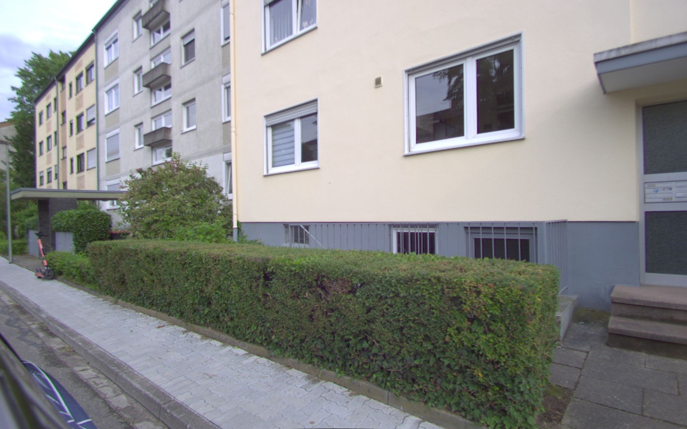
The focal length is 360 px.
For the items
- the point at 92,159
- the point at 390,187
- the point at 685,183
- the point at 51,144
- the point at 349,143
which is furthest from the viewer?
the point at 51,144

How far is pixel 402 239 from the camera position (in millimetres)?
5722

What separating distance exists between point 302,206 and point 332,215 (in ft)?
2.80

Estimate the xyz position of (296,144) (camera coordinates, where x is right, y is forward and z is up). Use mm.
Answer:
(-897, 7642, 1435)

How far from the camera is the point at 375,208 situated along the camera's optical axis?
6218 mm

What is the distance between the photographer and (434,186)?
5.49m

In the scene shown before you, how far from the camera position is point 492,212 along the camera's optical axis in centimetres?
494

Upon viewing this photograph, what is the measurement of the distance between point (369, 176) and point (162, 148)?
44.6 ft

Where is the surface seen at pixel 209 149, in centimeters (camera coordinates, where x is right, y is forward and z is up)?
(-493, 1363, 238)

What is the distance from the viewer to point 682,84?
3.71 m

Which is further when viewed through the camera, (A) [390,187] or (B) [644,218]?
(A) [390,187]

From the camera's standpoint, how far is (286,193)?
25.3 ft

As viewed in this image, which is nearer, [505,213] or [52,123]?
[505,213]

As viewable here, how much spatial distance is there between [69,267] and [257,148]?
527 cm

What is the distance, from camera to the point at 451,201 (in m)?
5.31

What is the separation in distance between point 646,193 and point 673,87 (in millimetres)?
1097

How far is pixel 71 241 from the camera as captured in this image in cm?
1070

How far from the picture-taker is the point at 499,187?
4.85 meters

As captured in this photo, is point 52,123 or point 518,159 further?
point 52,123

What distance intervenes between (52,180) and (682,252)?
1520 inches

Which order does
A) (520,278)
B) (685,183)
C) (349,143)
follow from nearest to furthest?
(685,183) < (349,143) < (520,278)

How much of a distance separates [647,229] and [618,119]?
125cm

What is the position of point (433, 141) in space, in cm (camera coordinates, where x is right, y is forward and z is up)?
(151, 562, 111)
